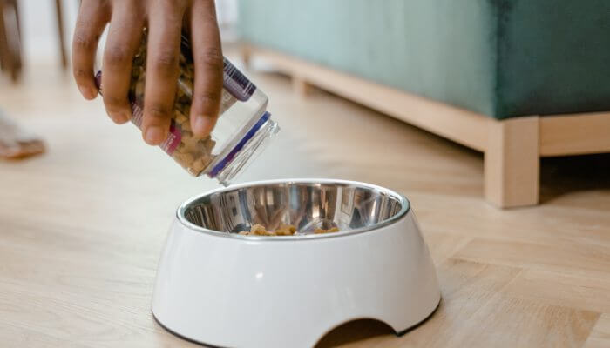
Of the two, the stainless steel bowl at (294,209) and point (474,83), the one nearest the camera is the stainless steel bowl at (294,209).
In this image, the depth of point (607,28) is roughly 848 millimetres.
Point (267,196) has a depth from the camera of 745 millimetres.
The distance between the lens and point (504,92) is 844 millimetres.
The distance of the stainless steel bowl at (294,209) from point (504,92) is about 196 millimetres.
The Euclidean distance from point (474,83) to point (607,28) measures 103 millimetres.
